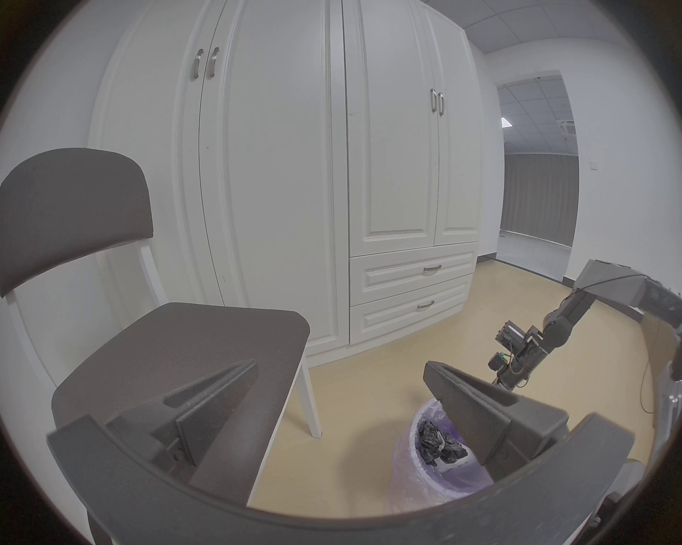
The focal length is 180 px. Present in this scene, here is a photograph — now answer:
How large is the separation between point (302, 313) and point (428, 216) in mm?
596

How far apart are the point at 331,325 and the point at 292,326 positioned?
1.300 feet

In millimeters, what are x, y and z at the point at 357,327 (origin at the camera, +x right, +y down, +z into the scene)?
(67, 212, 707)

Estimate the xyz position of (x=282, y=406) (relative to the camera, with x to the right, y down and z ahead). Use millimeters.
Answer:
(-61, 140, 163)

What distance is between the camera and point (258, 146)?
388mm

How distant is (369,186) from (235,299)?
530 millimetres

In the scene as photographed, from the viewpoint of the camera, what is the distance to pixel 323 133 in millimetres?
436

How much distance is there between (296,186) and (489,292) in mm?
1573

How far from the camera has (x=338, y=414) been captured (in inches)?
20.12

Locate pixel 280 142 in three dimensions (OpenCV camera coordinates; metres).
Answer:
(-0.157, -0.340, 0.404)

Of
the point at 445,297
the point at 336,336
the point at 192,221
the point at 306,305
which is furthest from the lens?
the point at 445,297

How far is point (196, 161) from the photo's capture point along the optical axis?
0.34 m

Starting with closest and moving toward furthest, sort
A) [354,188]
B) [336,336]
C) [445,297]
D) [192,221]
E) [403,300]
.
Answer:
[192,221]
[354,188]
[336,336]
[403,300]
[445,297]

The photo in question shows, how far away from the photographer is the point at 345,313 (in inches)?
26.04

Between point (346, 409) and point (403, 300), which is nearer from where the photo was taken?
point (346, 409)

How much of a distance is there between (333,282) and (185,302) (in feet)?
1.51

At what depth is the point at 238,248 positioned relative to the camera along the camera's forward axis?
1.495ft

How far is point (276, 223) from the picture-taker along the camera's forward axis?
0.47 meters

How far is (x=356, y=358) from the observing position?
0.75m

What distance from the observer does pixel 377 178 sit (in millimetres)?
541

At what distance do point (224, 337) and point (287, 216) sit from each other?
1.148 feet

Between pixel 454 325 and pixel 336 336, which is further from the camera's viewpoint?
pixel 454 325

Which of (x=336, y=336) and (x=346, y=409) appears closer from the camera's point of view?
(x=346, y=409)
